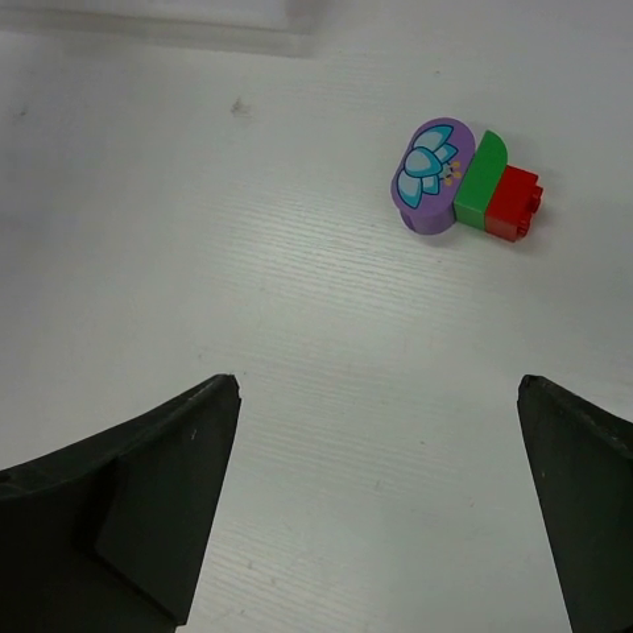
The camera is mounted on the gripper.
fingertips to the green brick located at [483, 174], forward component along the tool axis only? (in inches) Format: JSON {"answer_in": 6.5}
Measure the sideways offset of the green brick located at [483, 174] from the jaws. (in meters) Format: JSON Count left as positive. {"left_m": -0.059}
